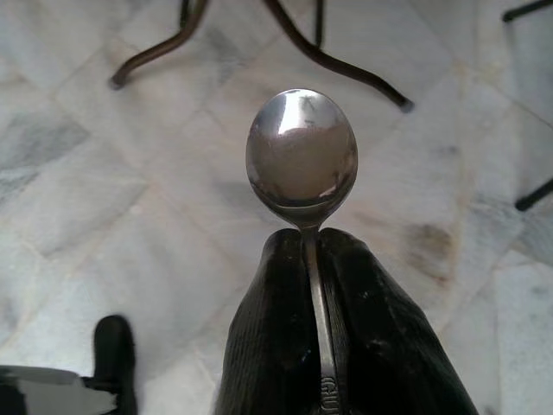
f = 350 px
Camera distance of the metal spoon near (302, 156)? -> 10.6 centimeters
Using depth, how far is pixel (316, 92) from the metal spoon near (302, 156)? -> 2.2 centimeters
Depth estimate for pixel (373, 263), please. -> 7.5 centimeters
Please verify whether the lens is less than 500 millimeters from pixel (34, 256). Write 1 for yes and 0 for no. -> 0
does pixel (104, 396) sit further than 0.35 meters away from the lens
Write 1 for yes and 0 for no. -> 1
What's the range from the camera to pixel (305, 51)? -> 61.9 centimeters
